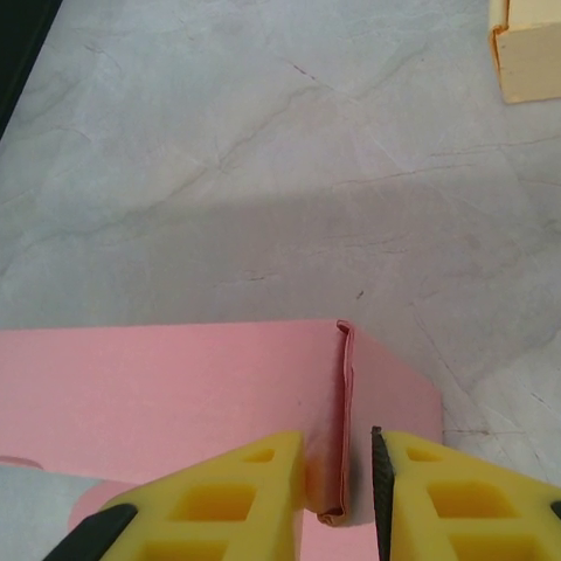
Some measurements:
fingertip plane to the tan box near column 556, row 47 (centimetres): 11
